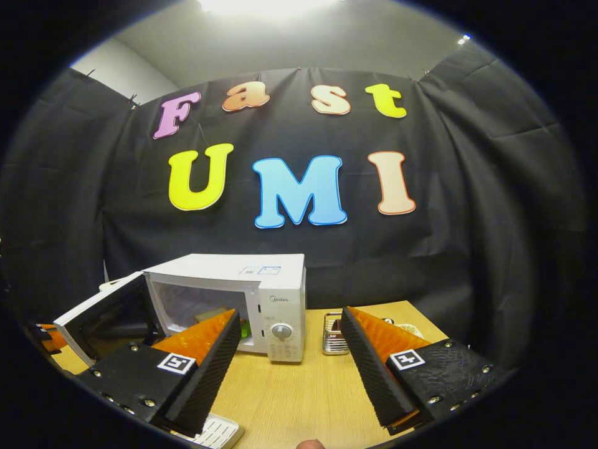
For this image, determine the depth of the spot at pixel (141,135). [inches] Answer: 28.7 inches.
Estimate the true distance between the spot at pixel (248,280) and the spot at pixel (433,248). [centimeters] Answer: 69.2 centimeters.
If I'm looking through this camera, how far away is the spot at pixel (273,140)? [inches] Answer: 28.1 inches.
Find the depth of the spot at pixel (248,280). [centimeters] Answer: 34.3 centimeters.
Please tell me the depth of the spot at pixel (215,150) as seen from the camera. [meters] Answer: 0.721 meters.
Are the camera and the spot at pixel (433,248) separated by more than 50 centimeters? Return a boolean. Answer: True
